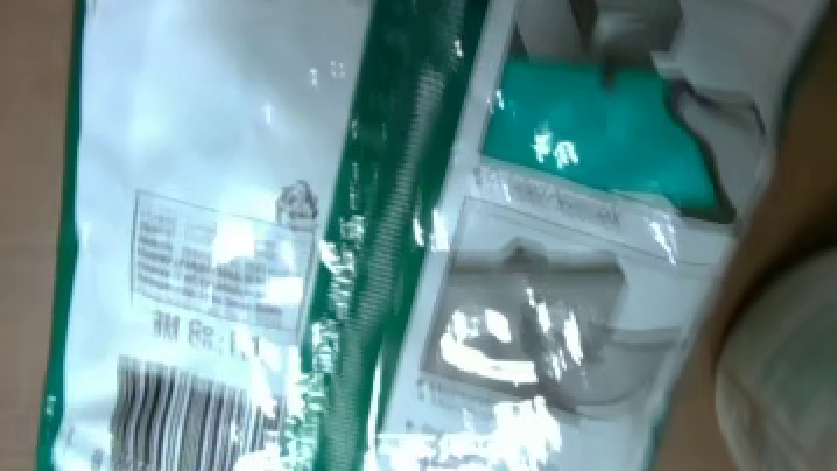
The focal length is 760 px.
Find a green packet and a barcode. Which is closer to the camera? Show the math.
Green packet: pixel (434, 57), depth ≈ 13.8 cm
Barcode: pixel (192, 423), depth ≈ 16.5 cm
Depths: 13.8 < 16.5
Closer to the camera: green packet
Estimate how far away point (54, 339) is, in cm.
16.1
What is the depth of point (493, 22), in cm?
13.7
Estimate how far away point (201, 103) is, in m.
0.139
